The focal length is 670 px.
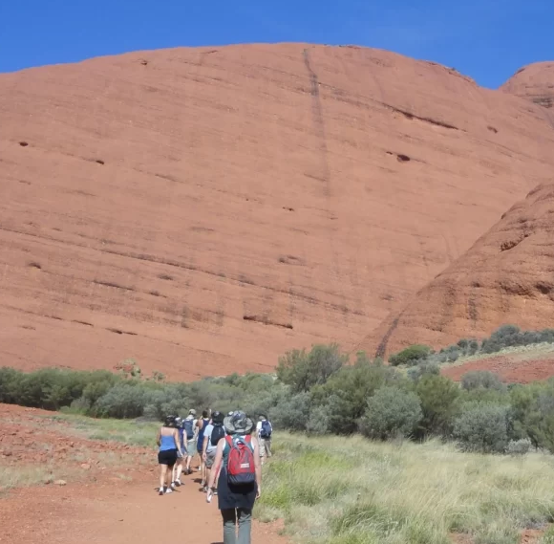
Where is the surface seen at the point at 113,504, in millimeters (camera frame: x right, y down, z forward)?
(-2037, 2888, 8321)

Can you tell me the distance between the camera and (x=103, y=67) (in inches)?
2129

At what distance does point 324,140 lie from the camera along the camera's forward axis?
54406 mm

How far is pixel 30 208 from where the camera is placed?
43.2m

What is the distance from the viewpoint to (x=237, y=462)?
5.59 meters

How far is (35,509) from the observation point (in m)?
7.40

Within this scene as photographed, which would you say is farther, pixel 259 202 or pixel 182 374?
pixel 259 202

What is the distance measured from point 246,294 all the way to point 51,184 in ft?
48.9

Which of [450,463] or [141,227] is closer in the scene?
[450,463]

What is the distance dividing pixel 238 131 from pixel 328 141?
7.45 m

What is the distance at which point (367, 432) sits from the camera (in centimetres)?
1424

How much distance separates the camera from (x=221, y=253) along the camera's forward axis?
44.5 metres

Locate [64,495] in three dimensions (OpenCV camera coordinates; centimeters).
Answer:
(-267, 281, 842)

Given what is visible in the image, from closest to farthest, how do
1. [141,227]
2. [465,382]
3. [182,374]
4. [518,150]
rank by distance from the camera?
[465,382] → [182,374] → [141,227] → [518,150]

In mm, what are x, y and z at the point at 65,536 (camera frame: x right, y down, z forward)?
(-2018, 2525, 6383)

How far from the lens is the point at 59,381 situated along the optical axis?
88.4ft

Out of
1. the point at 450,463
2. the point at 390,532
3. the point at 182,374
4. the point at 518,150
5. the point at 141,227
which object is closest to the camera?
the point at 390,532

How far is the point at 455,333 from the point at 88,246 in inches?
907

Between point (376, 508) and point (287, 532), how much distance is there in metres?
0.91

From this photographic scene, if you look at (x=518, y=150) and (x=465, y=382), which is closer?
(x=465, y=382)

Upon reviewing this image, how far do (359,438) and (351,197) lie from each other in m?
39.1

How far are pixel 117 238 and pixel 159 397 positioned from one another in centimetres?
2160

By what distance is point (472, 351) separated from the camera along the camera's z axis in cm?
3042
